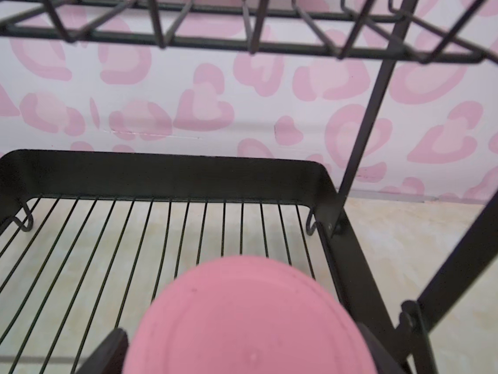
Give the horizontal offset in the image from the fingertips to the dish rack @ (171,175). In inches, please. Roughly is fine.
left 2
Question for the scene: gripper goes 20 inches ahead in its facing direction — is the dish rack @ (171,175) still beyond it?
No
